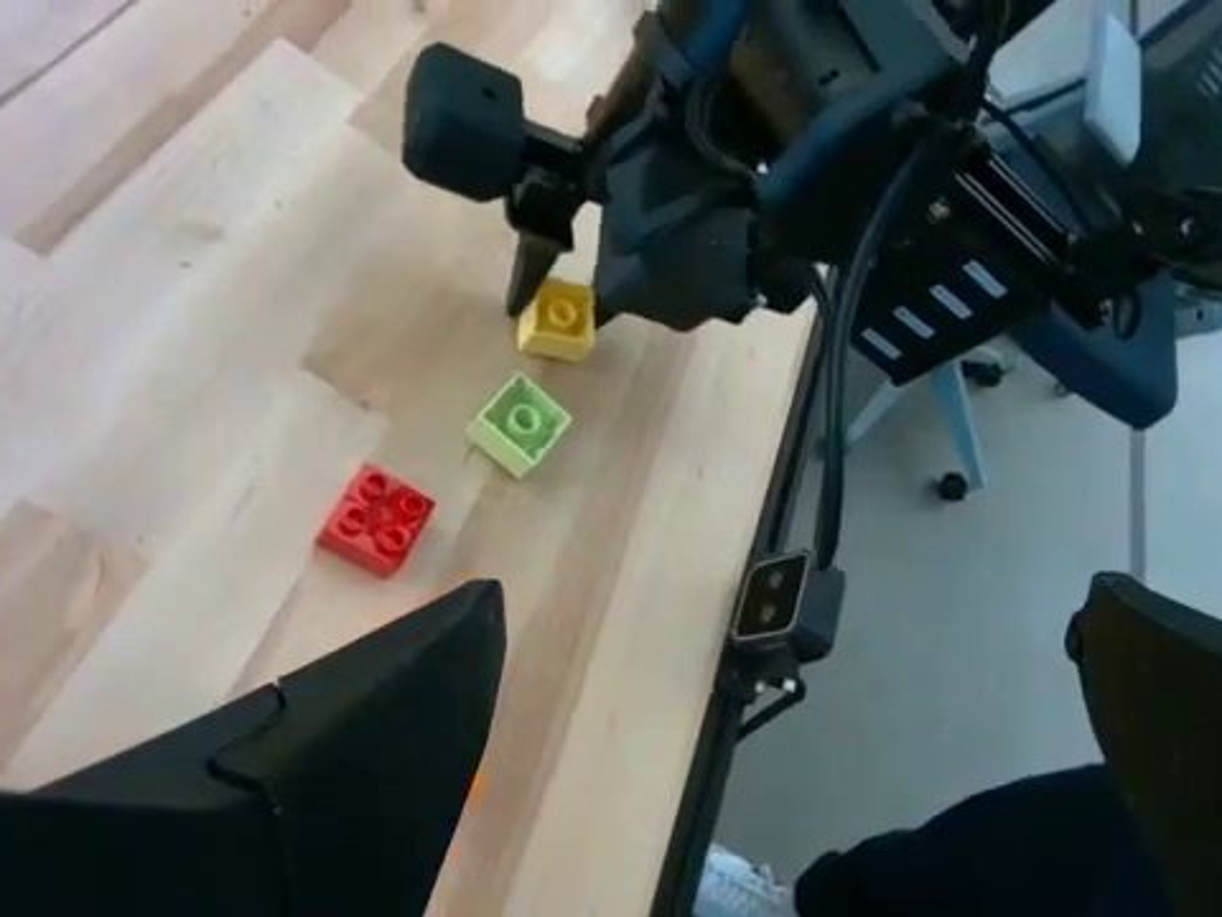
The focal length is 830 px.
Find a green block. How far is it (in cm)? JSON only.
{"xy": [520, 424], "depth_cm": 36.5}
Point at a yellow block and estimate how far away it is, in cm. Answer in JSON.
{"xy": [556, 322], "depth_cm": 38.5}
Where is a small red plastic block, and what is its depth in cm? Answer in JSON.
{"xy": [385, 510], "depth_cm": 31.6}
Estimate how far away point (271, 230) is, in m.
0.34
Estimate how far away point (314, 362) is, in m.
0.34
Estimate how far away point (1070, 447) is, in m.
2.21
